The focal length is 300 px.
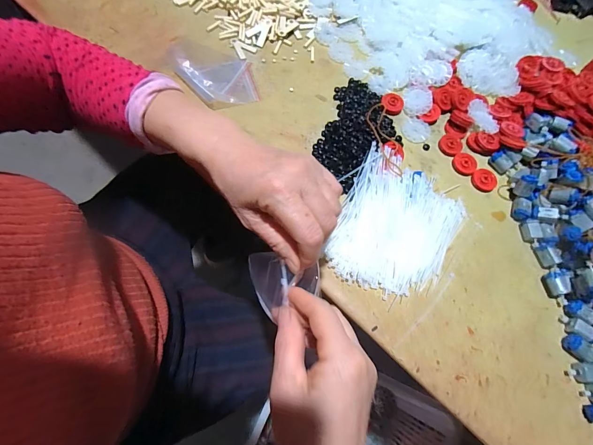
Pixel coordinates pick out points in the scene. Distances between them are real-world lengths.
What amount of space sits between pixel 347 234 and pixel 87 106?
30.4 cm

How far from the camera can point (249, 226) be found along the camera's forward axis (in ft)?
0.822

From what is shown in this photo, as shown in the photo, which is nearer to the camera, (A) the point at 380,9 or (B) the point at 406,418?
(A) the point at 380,9

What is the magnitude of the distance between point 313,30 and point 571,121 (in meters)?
0.400

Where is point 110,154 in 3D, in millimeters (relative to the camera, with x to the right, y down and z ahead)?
(-721, -265, 1172)

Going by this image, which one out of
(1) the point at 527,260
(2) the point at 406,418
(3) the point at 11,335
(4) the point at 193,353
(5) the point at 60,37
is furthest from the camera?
(2) the point at 406,418

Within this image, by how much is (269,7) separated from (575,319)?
1.972 ft

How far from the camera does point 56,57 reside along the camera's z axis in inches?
11.22

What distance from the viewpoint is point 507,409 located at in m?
0.309

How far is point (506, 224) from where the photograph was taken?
39.8 centimetres

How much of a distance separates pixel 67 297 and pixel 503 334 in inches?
17.25

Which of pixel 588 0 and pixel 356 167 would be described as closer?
pixel 356 167

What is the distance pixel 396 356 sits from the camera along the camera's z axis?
0.321 meters

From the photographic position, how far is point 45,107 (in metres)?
0.299

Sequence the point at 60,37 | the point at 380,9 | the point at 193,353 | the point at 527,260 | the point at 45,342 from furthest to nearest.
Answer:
1. the point at 380,9
2. the point at 193,353
3. the point at 527,260
4. the point at 60,37
5. the point at 45,342

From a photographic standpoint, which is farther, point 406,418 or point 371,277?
point 406,418

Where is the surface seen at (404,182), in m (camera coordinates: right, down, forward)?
(0.138, -0.051, 0.384)

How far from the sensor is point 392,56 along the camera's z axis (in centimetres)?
46.6

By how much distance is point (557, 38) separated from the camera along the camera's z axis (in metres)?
0.531

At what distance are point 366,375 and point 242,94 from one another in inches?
15.21

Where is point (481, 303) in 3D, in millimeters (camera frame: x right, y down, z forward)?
(215, 95, 352)

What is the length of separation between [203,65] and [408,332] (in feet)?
1.502

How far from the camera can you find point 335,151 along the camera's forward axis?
39.7 cm
